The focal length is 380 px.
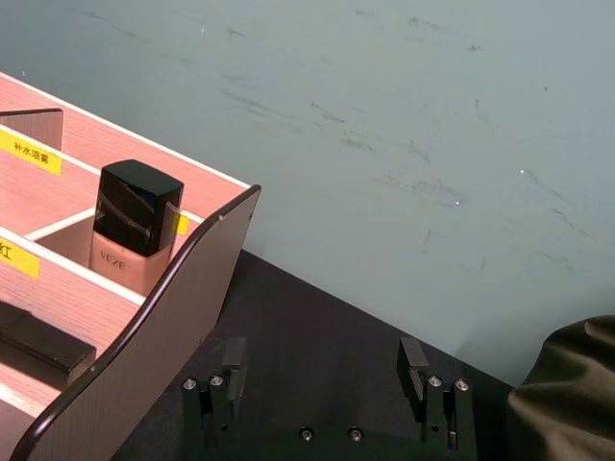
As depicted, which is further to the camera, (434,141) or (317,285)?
(317,285)

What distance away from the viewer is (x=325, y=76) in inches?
14.74

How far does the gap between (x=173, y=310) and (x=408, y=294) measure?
292 mm

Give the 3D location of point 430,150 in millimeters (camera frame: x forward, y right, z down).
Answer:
(369, 122, -79)

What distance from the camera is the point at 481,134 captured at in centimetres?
35.1

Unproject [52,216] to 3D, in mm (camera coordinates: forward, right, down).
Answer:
(255, -172, -10)

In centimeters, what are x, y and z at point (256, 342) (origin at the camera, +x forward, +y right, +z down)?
(33.1, -4.3, 9.8)

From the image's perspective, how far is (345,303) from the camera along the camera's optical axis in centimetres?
43.1

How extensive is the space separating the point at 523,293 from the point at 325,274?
21.1 centimetres

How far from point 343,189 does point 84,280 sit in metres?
0.278

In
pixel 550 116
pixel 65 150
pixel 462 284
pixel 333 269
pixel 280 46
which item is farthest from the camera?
pixel 333 269

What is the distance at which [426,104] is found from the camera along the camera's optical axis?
35.6cm

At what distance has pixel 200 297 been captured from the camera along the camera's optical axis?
243 mm

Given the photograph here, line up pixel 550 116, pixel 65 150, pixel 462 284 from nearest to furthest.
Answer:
1. pixel 65 150
2. pixel 550 116
3. pixel 462 284

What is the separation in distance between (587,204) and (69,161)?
422 millimetres

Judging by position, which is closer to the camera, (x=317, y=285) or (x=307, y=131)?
(x=307, y=131)

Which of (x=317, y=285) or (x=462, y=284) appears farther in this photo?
(x=317, y=285)

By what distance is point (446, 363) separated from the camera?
0.409 meters

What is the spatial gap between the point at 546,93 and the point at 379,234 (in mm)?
199

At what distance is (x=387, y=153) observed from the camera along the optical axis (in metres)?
0.382

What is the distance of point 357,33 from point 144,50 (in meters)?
0.241

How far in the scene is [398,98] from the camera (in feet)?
1.187

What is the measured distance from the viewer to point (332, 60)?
1.207ft
